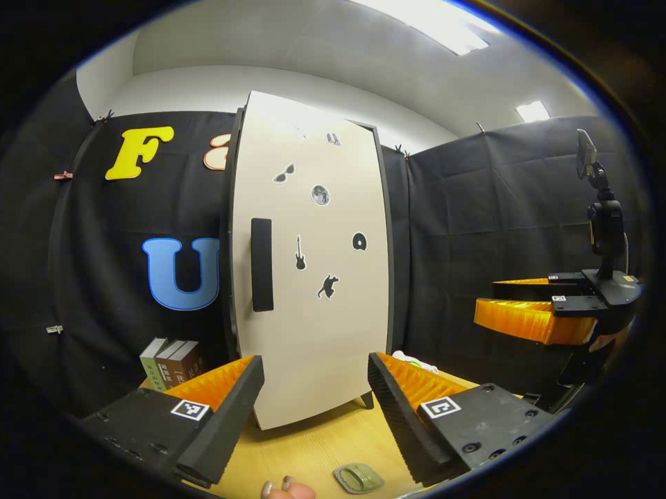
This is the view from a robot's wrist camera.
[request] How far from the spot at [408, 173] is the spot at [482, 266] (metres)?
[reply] 0.78
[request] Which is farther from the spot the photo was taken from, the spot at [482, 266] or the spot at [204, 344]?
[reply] spot at [482, 266]
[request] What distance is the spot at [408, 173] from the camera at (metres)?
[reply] 1.28
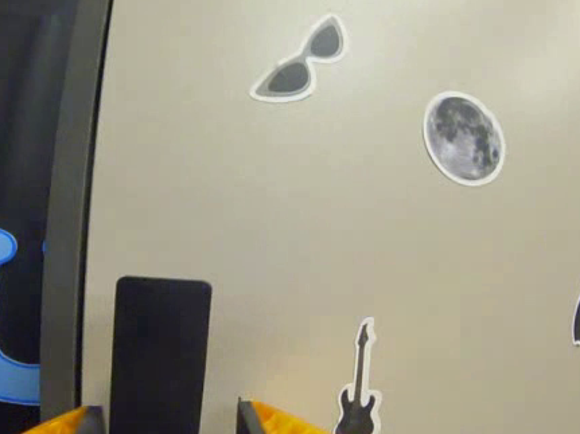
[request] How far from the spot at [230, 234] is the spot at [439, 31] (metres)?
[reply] 0.16
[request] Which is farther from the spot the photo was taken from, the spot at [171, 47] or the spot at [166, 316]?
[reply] spot at [171, 47]
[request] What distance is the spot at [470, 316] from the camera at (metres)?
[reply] 0.18
